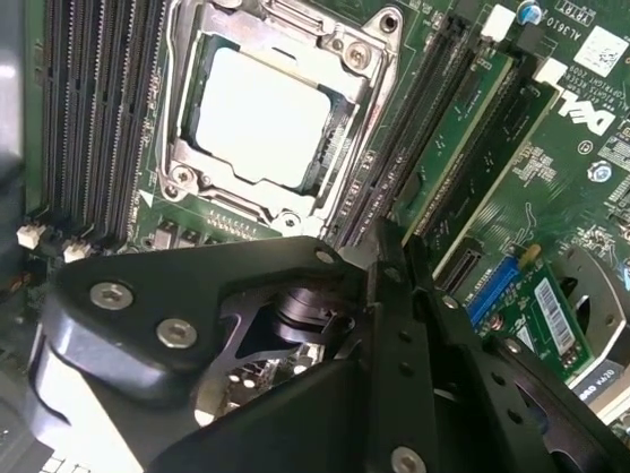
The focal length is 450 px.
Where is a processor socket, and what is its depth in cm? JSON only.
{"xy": [279, 91], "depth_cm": 15.5}
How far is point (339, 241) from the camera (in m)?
0.192
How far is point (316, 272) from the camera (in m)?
0.111
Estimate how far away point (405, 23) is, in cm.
14.5
